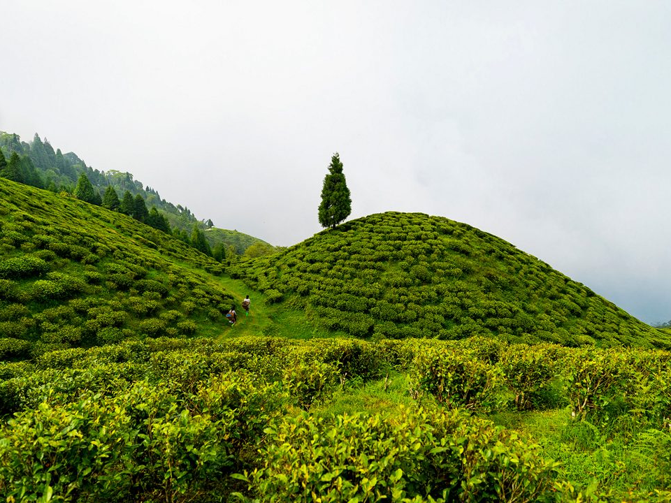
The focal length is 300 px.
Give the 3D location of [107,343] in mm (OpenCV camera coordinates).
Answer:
(-12974, 5337, 18337)

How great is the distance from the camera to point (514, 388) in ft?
31.1

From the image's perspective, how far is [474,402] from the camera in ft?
26.2

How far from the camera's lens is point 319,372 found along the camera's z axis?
27.2ft

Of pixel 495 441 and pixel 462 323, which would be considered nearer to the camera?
pixel 495 441

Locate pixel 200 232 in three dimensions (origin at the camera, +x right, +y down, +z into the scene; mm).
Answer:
(-28280, -3867, 66823)

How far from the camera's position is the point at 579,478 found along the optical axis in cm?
574

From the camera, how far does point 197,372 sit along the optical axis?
889cm

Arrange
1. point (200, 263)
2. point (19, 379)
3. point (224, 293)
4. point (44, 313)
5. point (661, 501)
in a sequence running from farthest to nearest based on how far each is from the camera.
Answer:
point (200, 263) → point (224, 293) → point (44, 313) → point (19, 379) → point (661, 501)

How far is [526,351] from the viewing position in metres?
10.9

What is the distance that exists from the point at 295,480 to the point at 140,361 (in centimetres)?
1056

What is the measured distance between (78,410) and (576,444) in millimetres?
10517

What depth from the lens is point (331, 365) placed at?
967cm

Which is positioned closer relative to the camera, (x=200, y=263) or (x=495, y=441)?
(x=495, y=441)

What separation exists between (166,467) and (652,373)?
39.1 ft

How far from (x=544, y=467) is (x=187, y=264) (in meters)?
42.5

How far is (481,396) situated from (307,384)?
4742 mm

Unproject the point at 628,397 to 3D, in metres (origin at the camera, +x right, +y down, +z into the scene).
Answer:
(8.21, 4.10, 7.71)

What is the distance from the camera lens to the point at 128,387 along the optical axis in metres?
8.35

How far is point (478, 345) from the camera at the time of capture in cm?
1245

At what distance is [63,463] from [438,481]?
195 inches

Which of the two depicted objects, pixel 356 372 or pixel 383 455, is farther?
pixel 356 372

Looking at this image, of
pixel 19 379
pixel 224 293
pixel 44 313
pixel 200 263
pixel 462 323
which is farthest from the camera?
pixel 200 263
